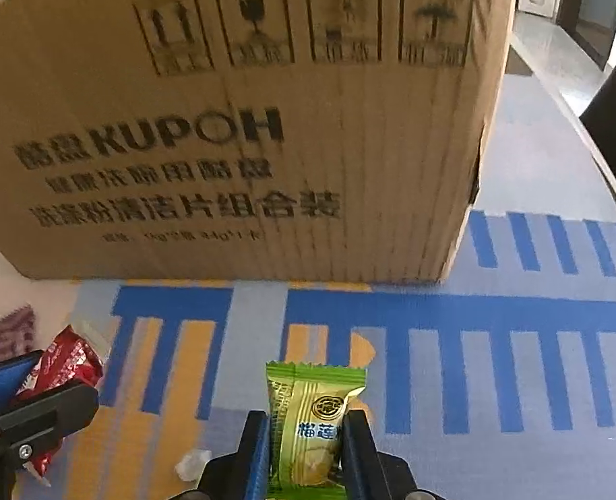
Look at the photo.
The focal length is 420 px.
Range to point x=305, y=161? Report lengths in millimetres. 128 millimetres.
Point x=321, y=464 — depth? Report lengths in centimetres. 10.2 centimetres.
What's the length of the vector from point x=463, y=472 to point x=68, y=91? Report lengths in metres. 0.187 metres.
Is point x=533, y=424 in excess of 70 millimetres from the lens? Yes.
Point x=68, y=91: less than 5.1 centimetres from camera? No.
